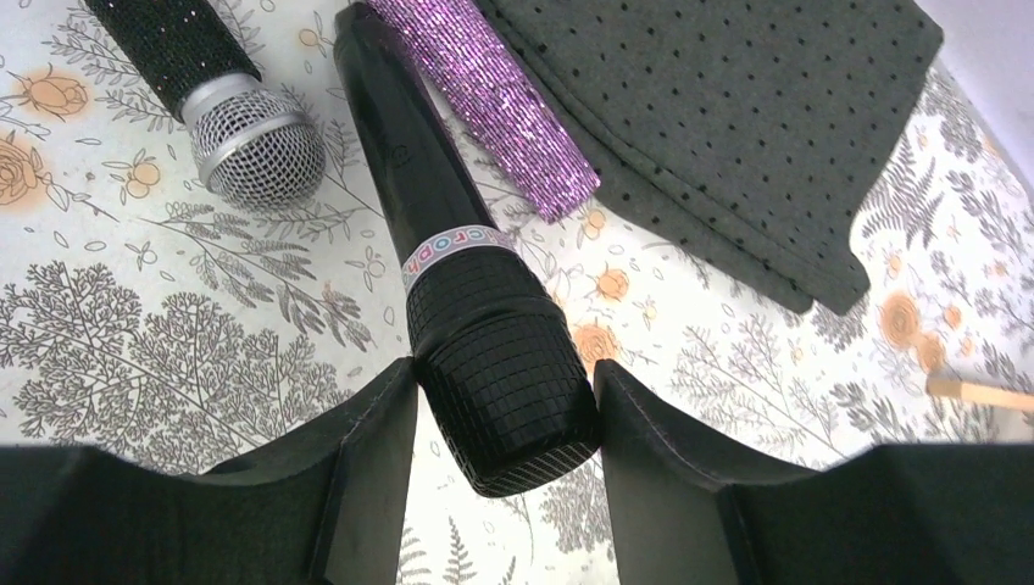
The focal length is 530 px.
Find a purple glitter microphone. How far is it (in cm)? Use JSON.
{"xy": [454, 45], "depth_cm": 23.8}
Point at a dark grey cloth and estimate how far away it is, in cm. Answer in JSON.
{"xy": [734, 104], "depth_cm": 32.1}
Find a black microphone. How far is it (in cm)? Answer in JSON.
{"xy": [500, 372], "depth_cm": 13.0}
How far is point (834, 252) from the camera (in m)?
0.315
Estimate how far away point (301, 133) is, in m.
0.207
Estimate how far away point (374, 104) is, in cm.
18.9
